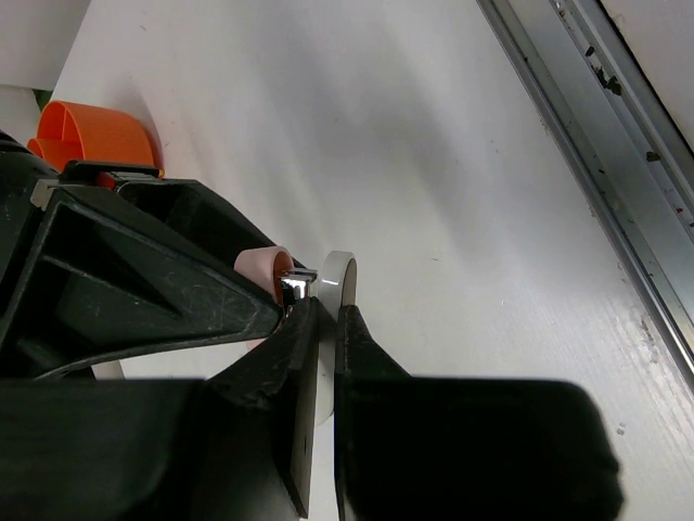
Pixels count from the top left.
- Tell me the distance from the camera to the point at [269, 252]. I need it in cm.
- Maybe 15.7 centimetres.
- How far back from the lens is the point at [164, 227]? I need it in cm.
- Roughly 14.4 centimetres.
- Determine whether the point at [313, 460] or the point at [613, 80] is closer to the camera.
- Pretty sure it's the point at [313, 460].
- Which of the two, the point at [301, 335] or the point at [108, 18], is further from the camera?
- The point at [108, 18] lies farther out.
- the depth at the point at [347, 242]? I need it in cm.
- That's 37.1 centimetres.
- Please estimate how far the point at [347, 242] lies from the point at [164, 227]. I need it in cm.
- The distance is about 23.6 centimetres.
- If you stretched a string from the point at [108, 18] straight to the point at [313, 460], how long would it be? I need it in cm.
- approx 67.7 centimetres
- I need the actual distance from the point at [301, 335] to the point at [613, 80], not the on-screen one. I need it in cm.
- It comes to 24.6 centimetres.
